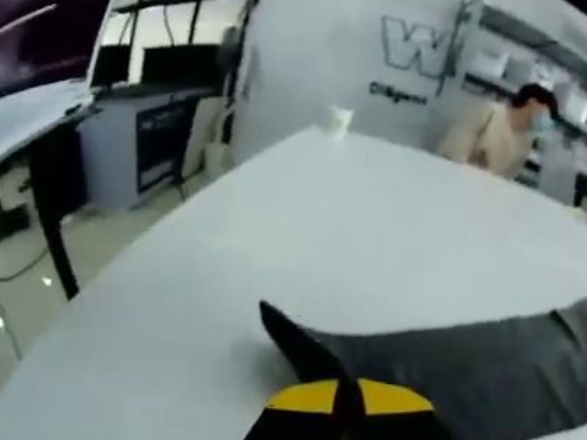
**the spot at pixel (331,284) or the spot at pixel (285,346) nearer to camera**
the spot at pixel (285,346)

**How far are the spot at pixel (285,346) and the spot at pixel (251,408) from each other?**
4.4 cm

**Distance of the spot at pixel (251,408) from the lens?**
14.6 cm

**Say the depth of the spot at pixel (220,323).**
20.3 cm

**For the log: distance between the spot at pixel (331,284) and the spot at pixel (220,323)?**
10.3 cm

